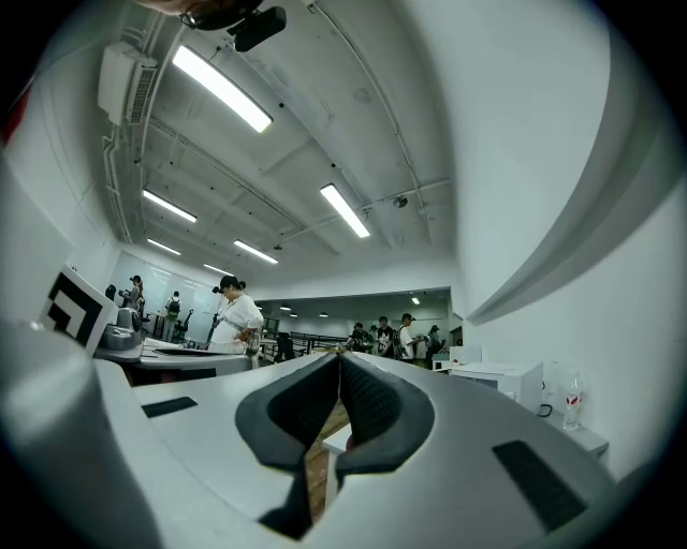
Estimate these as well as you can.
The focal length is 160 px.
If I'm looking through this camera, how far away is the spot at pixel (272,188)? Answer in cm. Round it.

It's roughly 254 cm from the lens.

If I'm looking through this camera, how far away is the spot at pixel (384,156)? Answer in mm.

Somewhere near 1786 mm.

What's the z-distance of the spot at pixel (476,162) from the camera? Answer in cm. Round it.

Depth: 80 cm.

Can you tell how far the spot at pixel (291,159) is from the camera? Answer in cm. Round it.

That's 202 cm.

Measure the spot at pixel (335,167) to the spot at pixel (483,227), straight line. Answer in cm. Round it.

Best guess: 200 cm.

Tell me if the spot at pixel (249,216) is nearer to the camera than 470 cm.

Yes.

